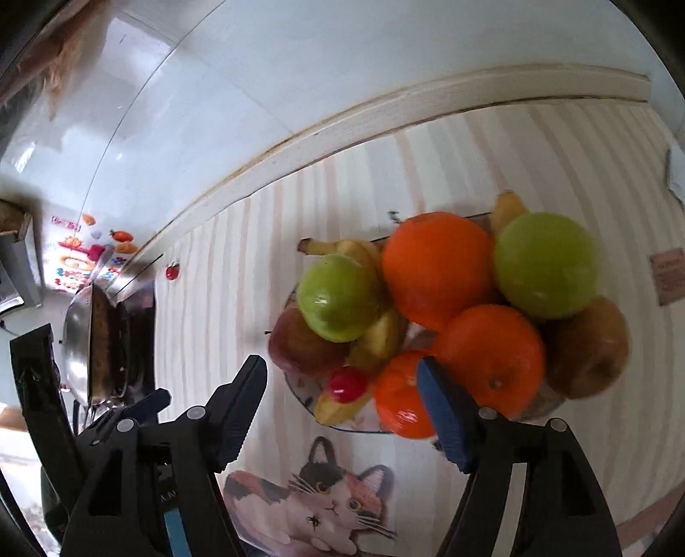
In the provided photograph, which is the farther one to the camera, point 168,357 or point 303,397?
point 168,357

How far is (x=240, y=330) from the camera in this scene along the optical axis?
325 millimetres

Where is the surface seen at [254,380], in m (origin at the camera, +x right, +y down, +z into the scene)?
(-0.035, 0.036, 0.098)

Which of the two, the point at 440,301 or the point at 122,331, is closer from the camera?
the point at 440,301

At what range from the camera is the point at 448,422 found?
75mm

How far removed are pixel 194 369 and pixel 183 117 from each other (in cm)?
36.4

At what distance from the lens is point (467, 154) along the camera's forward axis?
22.1 centimetres

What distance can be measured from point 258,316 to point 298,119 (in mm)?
244

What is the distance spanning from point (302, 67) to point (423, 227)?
0.205m

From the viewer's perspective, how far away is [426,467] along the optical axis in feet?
0.611

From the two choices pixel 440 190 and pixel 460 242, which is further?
pixel 440 190

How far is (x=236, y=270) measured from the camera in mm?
352

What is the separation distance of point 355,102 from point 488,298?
250mm

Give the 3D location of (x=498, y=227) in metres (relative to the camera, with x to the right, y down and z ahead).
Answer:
(0.110, -0.044, 0.156)

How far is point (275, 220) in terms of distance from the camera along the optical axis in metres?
0.330

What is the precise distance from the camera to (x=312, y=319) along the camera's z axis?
0.547ft

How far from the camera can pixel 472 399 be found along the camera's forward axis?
79 mm

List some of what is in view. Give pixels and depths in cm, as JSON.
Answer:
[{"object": "patterned fruit bowl", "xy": [300, 388], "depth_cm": 23.4}, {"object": "stove", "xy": [143, 342], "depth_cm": 48.7}, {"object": "small red cherry tomato", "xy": [347, 384], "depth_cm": 16.5}]
